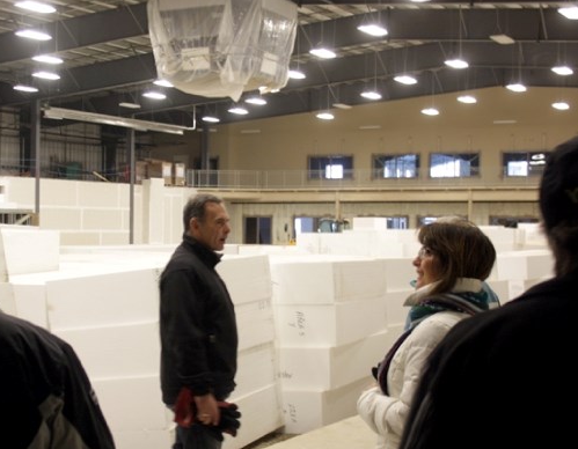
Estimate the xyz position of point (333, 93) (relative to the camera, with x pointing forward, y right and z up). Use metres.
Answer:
(27.53, 1.40, 4.20)

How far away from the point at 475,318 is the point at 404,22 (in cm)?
1573

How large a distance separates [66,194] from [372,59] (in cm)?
929

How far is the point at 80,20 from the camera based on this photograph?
16628 mm

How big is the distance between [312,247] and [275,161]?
1947 centimetres

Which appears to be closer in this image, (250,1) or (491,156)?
(250,1)

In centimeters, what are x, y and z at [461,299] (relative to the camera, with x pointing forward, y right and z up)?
(249, 49, -21)

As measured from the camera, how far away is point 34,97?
23.3m

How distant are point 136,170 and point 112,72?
7636 millimetres

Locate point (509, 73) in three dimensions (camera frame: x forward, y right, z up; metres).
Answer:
(24.50, 6.16, 4.24)

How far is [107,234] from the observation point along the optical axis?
24907mm

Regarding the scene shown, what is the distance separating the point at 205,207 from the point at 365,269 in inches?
164

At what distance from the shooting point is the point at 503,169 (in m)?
30.3

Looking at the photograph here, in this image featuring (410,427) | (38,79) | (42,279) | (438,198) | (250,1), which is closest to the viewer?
(410,427)

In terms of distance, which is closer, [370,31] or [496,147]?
[370,31]

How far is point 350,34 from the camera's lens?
58.1 feet

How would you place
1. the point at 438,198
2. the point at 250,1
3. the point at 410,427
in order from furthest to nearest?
1. the point at 438,198
2. the point at 250,1
3. the point at 410,427

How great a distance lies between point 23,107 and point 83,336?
2556cm

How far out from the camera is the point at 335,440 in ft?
19.4

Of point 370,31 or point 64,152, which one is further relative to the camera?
point 64,152

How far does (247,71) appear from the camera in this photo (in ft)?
30.5

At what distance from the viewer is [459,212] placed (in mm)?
29599

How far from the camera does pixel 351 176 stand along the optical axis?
31965 millimetres
